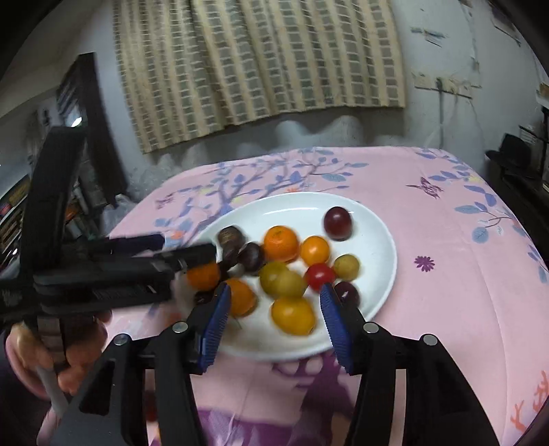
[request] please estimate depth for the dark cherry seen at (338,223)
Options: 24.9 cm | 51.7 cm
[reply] 24.9 cm
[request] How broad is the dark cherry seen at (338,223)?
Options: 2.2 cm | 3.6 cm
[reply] 3.6 cm
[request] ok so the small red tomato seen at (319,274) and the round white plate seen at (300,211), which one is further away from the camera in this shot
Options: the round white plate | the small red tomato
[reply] the round white plate
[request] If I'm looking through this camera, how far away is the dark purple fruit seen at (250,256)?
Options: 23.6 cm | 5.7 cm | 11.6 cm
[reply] 23.6 cm
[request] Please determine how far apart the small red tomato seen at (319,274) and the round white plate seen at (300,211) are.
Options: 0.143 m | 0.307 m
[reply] 0.143 m
